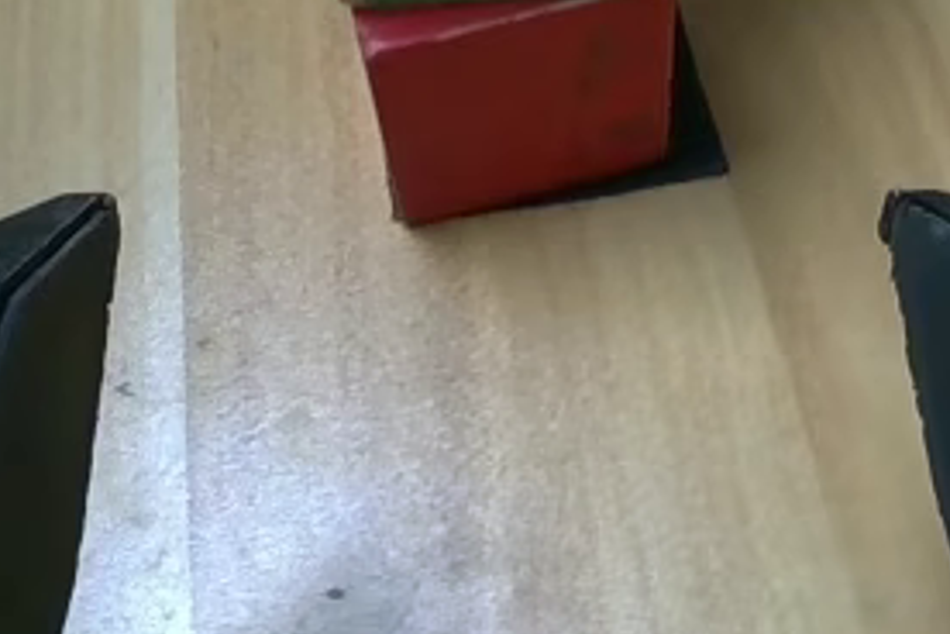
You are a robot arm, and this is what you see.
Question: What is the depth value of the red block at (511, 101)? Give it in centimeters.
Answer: 17.9 centimeters

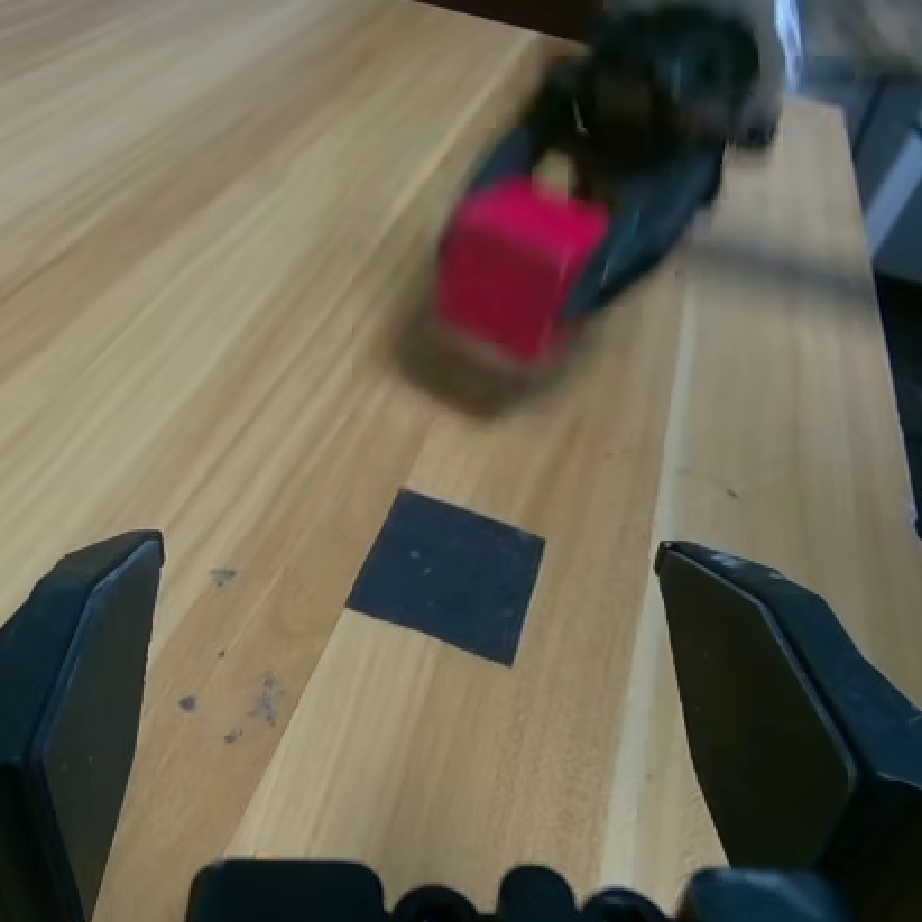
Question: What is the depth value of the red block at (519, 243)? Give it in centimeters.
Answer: 28.1 centimeters

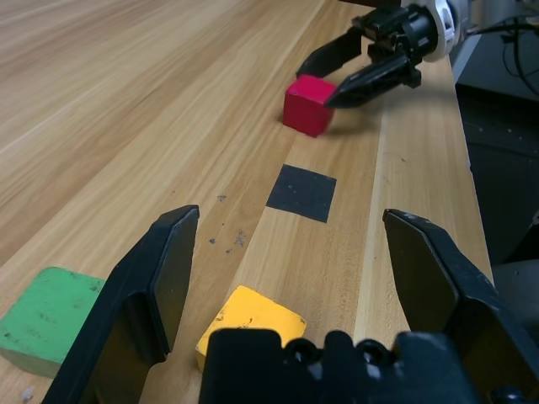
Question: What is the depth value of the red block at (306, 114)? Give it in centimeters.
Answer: 32.1 centimeters

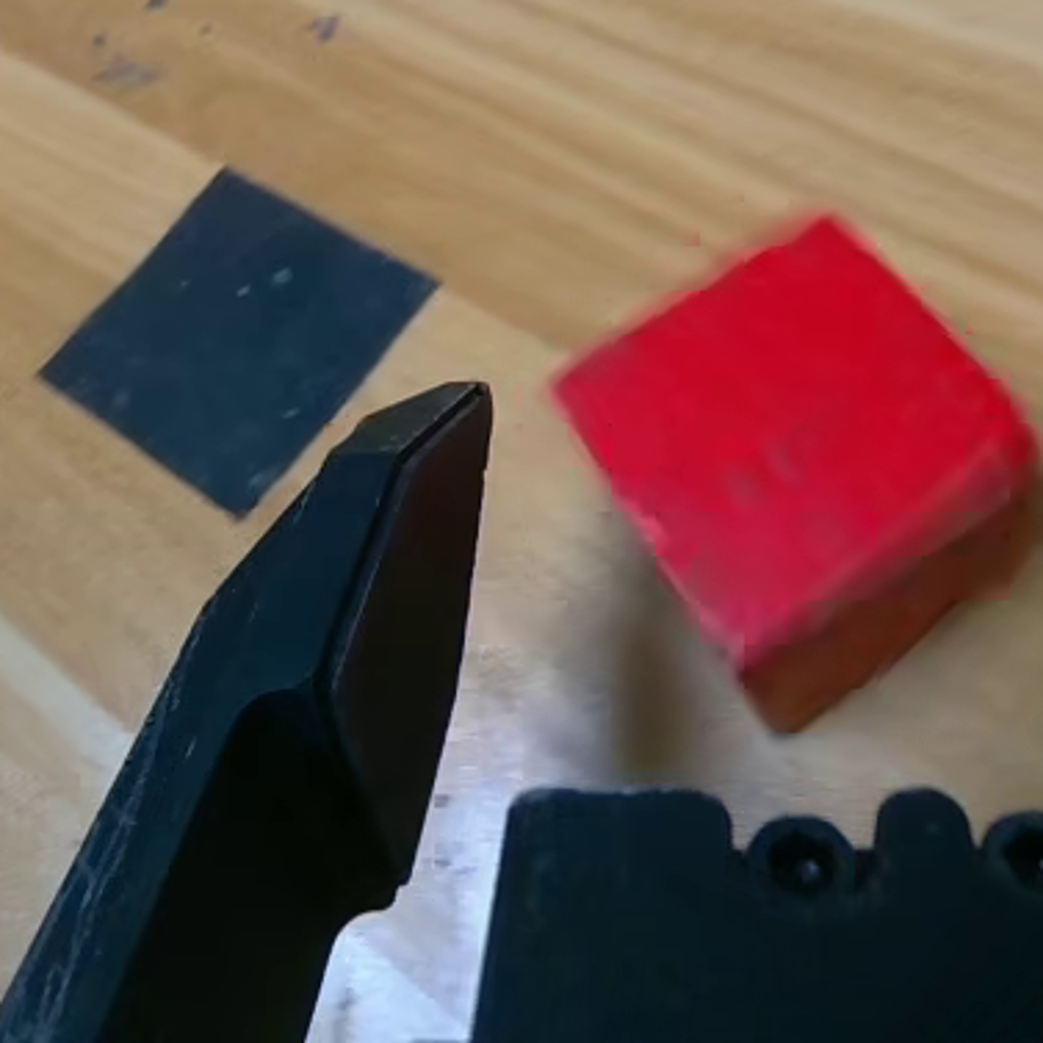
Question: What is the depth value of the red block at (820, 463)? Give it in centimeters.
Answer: 11.3 centimeters

